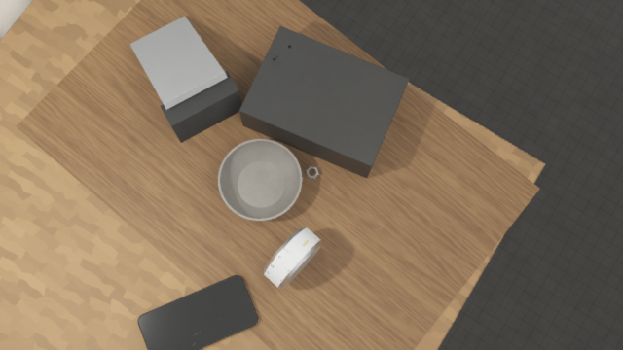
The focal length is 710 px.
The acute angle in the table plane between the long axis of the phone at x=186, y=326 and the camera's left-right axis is 23°.
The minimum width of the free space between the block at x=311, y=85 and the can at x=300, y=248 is 0.107 m.
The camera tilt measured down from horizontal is 77°.
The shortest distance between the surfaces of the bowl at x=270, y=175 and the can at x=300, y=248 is 0.032 m.
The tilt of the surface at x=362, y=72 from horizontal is 0°.
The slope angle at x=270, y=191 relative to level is 0°.
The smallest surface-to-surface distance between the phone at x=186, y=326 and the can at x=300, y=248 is 0.037 m.
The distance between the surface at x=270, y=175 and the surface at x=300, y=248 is 0.145 m.
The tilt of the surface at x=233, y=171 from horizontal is 47°.
